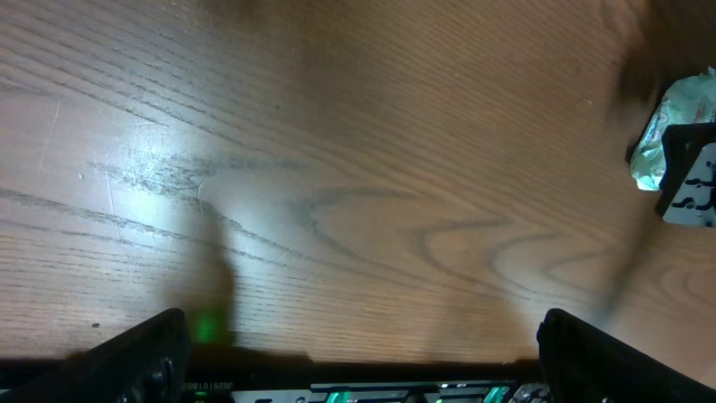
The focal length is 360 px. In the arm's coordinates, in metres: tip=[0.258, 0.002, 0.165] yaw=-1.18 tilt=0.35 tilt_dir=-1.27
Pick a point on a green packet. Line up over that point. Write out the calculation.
Green packet: at (687, 106)
Where the gripper would land: (268, 136)
Offset right in the image ~ 0.386 m
Offset up in the image ~ -0.003 m
Image right, in the arm's axes = (cos(yaw), sin(yaw)) = (cos(-1.18), sin(-1.18)) = (0.381, -0.925)
Image up, in the arm's axes = (-sin(yaw), cos(yaw)) = (0.925, 0.381)
Move = offset right * image right + offset up * image up = 0.386 * (0.381, -0.925) + (-0.003) * (0.925, 0.381) = (0.144, -0.358) m
New position = tip + move = (0.258, 0.002) + (0.144, -0.358) = (0.402, -0.356) m
Length of the move = sqrt(0.144**2 + (-0.358)**2) = 0.386 m
Already lined up (within 0.02 m)? 0.386 >= 0.02, so no
